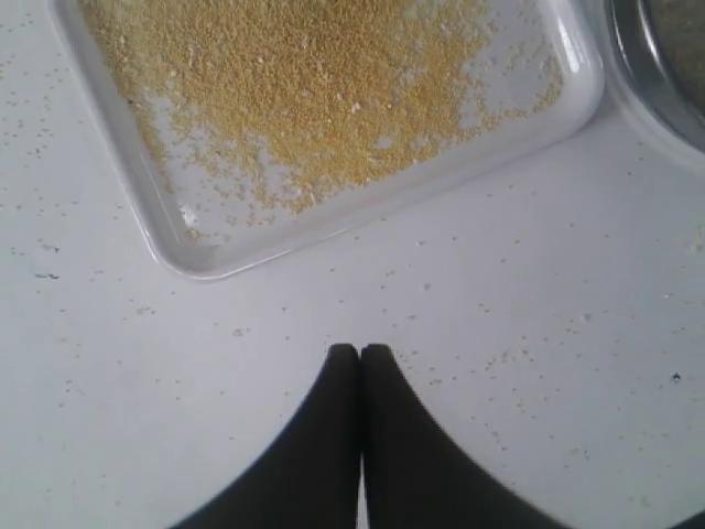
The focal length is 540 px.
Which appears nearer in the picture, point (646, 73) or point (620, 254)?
point (646, 73)

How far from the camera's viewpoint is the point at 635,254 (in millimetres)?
304

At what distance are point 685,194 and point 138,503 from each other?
0.36 m

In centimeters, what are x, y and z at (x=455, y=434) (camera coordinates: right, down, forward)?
(6.0, 11.2, 31.4)

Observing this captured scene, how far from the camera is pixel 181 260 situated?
12.09 inches

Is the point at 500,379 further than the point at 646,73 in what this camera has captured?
Yes

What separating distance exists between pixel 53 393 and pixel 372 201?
220 millimetres

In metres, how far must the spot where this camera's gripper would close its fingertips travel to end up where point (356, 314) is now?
0.19

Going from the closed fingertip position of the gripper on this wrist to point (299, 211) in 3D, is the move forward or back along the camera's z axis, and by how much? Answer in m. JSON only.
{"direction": "forward", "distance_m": 0.188}

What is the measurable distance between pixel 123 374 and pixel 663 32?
351 mm

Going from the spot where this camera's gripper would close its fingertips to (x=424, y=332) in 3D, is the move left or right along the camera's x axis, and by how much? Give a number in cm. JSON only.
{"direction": "right", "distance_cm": 4.1}

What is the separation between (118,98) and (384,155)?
0.499 ft

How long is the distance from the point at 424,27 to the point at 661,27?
122 millimetres

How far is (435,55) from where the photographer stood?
0.968ft

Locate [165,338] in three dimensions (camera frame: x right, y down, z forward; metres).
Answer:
(-0.108, 0.058, 0.319)

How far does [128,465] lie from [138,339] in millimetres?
76

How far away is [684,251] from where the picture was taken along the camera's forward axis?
0.30m

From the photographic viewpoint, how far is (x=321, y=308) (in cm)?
31.4

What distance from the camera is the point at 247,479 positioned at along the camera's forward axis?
0.07m

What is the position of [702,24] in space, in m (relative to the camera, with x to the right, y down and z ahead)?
(0.182, -0.111, 0.283)

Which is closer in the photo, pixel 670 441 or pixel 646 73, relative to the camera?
pixel 646 73

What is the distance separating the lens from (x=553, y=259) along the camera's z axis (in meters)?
0.30

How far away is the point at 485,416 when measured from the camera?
312 mm

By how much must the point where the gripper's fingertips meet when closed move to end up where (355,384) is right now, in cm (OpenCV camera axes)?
(-0.1, -0.6, -2.3)

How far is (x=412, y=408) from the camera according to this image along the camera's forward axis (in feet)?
0.29
